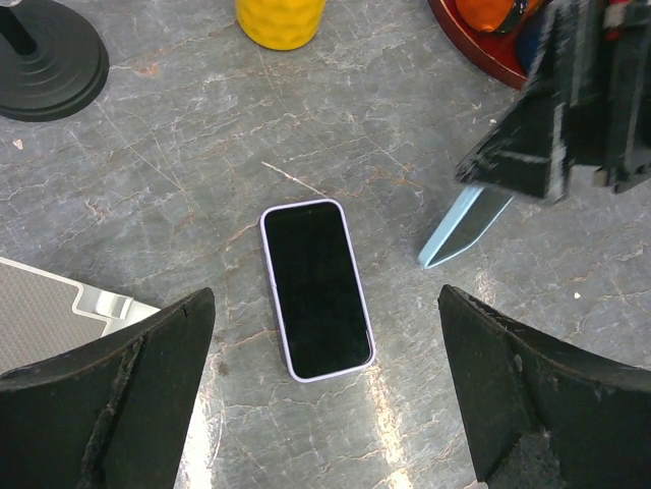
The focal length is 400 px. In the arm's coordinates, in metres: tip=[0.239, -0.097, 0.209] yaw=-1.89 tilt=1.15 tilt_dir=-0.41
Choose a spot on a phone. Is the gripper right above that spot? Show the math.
Phone: pixel (323, 325)
Where the gripper would land: (284, 327)
Offset right in the picture ≈ 0.033 m
Offset up in the picture ≈ 0.001 m
Picture right, in the arm's axes = (cos(yaw), sin(yaw)) = (cos(-1.89), sin(-1.89)) = (-0.314, -0.949)
Picture up, in the arm's axes = (-sin(yaw), cos(yaw)) = (0.949, -0.314)
Move = offset right × picture right + offset up × picture up = 0.033 × (-0.314, -0.949) + 0.001 × (0.949, -0.314) = (-0.009, -0.032) m
Target = tip + move = (0.239, -0.097) + (-0.009, -0.032) = (0.230, -0.129) m
Length of the move = √((-0.009)² + (-0.032)²) = 0.033 m
Lined up (within 0.02 m)? 0.033 ≥ 0.02, so no
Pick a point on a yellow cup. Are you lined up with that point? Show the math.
Yellow cup: pixel (279, 24)
Where the gripper would land: (284, 327)
Offset right in the picture ≈ -0.016 m
Offset up in the picture ≈ 0.265 m
Picture right, in the arm's axes = (cos(yaw), sin(yaw)) = (cos(-1.89), sin(-1.89)) = (-0.314, -0.949)
Picture up, in the arm's axes = (-sin(yaw), cos(yaw)) = (0.949, -0.314)
Move = offset right × picture right + offset up × picture up = -0.016 × (-0.314, -0.949) + 0.265 × (0.949, -0.314) = (0.257, -0.068) m
Target = tip + move = (0.239, -0.097) + (0.257, -0.068) = (0.496, -0.165) m
Length of the move = √(0.257² + (-0.068)²) = 0.266 m
Lined up (within 0.02 m)? 0.266 ≥ 0.02, so no
